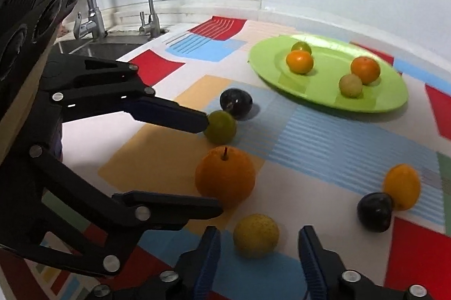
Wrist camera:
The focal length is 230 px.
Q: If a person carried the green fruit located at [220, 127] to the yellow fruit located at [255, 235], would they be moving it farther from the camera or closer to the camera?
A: closer
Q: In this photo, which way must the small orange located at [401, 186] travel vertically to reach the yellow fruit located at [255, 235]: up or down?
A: down
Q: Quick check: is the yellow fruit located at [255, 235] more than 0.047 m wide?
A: no
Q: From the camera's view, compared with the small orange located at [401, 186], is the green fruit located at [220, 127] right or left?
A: left
